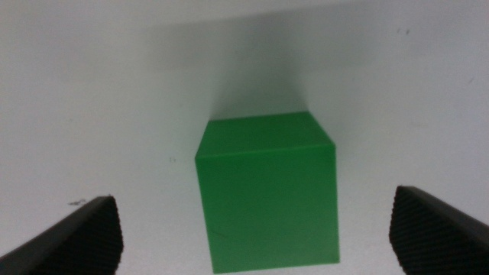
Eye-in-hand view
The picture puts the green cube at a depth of 12.9 cm.
